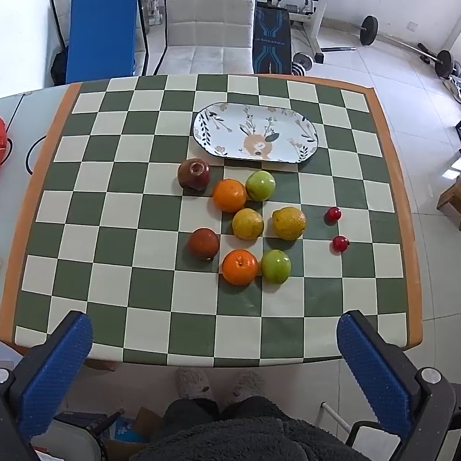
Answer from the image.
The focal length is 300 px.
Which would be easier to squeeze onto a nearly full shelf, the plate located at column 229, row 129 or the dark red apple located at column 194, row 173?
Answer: the dark red apple
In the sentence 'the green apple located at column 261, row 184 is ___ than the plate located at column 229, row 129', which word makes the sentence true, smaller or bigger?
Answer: smaller
